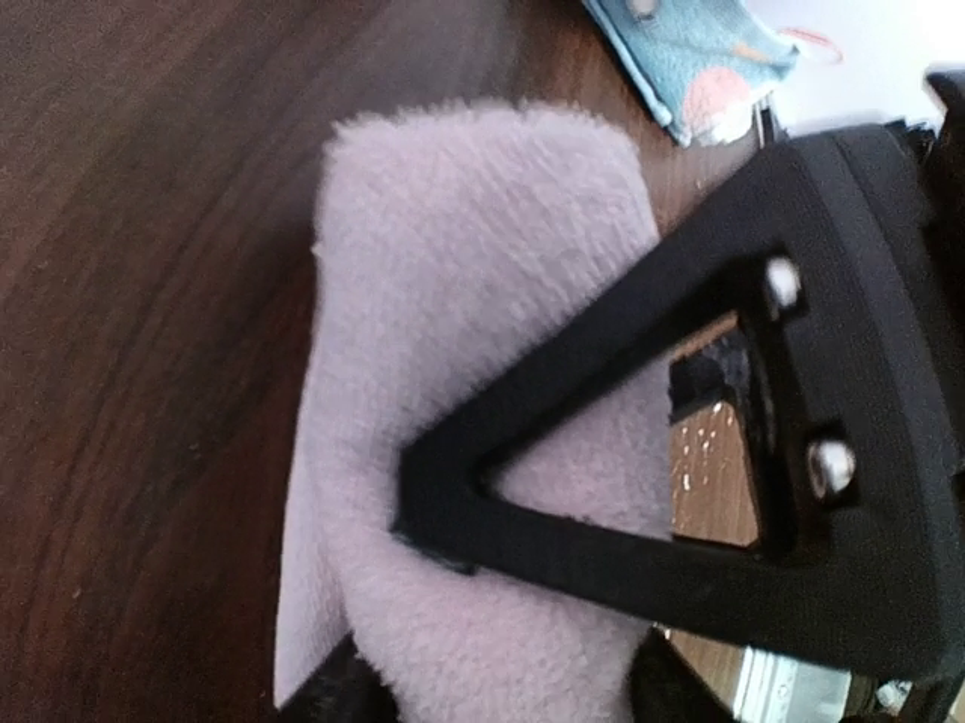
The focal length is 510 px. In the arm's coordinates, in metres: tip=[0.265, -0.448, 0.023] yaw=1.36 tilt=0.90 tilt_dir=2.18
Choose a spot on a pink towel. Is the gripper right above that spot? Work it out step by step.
Pink towel: at (510, 252)
Going straight down, the gripper lands at: (446, 618)
Error right in the image ≈ -0.019 m (measured parallel to the ground, though from here the point appears right of the landing spot)
Error up in the image ≈ 0.066 m
Image right, in the arm's axes = (cos(yaw), sin(yaw)) = (cos(1.36), sin(1.36)) = (0.209, 0.978)
Image up, in the arm's axes = (-sin(yaw), cos(yaw)) = (-0.978, 0.209)
Move = error right × image right + error up × image up = -0.019 × (0.209, 0.978) + 0.066 × (-0.978, 0.209) = (-0.069, -0.005) m
Goal = tip + move = (0.265, -0.448) + (-0.069, -0.005) = (0.196, -0.453) m
Distance to move = √((-0.069)² + (-0.005)²) = 0.069 m
Lined up (within 0.02 m)? 0.069 ≥ 0.02, so no
